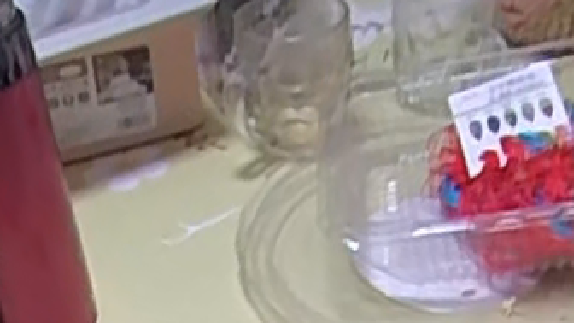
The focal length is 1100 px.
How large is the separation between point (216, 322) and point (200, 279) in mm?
33

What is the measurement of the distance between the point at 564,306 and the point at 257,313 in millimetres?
164

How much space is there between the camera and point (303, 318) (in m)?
0.592

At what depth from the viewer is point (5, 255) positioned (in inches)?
22.44

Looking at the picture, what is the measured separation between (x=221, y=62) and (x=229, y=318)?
25.0cm

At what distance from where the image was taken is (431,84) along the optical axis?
0.744 meters

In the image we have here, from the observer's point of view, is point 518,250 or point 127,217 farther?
point 127,217

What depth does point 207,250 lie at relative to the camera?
64.7 cm

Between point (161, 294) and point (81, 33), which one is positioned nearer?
point (161, 294)

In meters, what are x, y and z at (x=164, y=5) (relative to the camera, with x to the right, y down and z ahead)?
(-0.085, -0.108, 0.761)

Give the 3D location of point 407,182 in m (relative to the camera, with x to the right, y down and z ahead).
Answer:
(0.076, 0.013, 0.707)

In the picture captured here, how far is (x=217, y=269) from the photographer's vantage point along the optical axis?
62.8cm

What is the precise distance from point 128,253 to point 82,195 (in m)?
0.076

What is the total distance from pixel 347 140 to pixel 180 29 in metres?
0.140

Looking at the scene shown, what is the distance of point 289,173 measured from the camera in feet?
2.366

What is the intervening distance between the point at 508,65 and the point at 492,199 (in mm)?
101

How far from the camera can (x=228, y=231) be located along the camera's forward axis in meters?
0.660

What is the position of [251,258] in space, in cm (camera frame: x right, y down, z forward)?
(-2.0, 5.5, 62.4)

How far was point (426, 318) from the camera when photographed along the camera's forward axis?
23.57 inches

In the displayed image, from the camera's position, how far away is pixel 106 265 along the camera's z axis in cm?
64.7

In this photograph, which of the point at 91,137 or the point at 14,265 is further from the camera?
the point at 91,137
